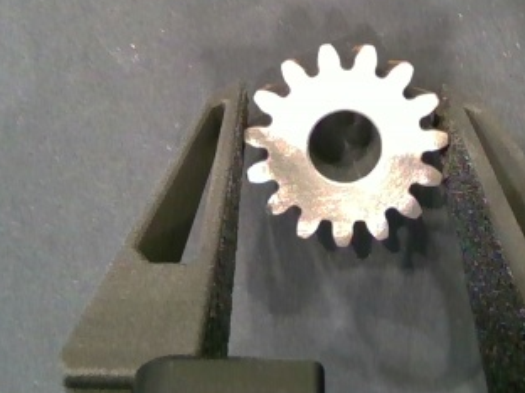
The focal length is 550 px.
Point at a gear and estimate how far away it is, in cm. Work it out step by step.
Location: (345, 93)
Edge pixels: (342, 246), (349, 69)
Span in the image = sqrt((349 - 342)**2 + (246 - 69)**2) = 177 px
True span ~ 3.8 cm
Distance = focal length * true span / span in the image = 550 * 3.8 / 177 = 11.8 cm
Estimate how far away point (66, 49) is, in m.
0.137
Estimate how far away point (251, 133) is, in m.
0.116
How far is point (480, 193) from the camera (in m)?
0.092
